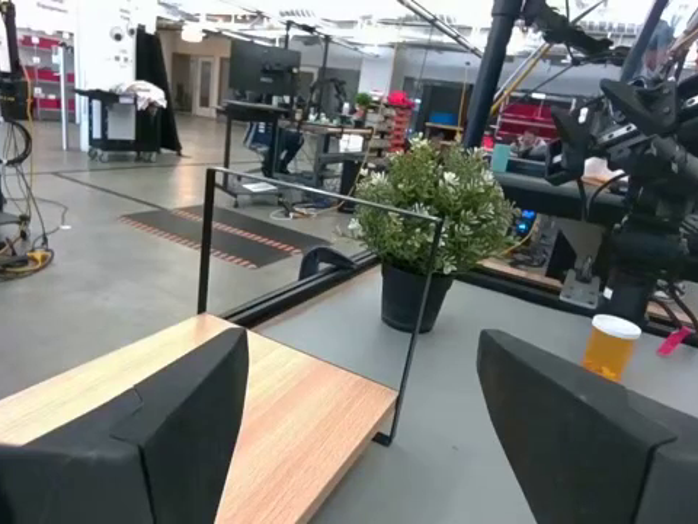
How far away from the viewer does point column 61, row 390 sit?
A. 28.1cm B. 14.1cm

A.

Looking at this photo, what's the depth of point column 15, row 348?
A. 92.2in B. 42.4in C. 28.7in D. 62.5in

D.

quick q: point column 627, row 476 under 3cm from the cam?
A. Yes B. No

B.

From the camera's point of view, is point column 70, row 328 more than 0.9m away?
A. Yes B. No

A.

